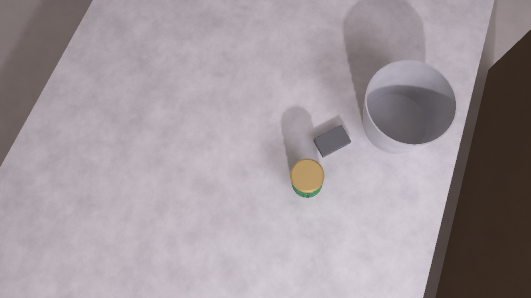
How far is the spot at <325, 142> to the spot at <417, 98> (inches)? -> About 10 inches.
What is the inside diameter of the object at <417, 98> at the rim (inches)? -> About 7 inches.
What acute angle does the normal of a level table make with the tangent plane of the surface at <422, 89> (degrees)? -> About 7 degrees.
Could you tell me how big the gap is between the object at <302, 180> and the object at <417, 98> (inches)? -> About 5 inches.
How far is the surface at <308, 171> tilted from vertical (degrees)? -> About 90 degrees.
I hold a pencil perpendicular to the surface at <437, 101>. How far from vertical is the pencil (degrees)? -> About 84 degrees.
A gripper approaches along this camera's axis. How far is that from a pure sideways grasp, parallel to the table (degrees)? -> About 76 degrees.
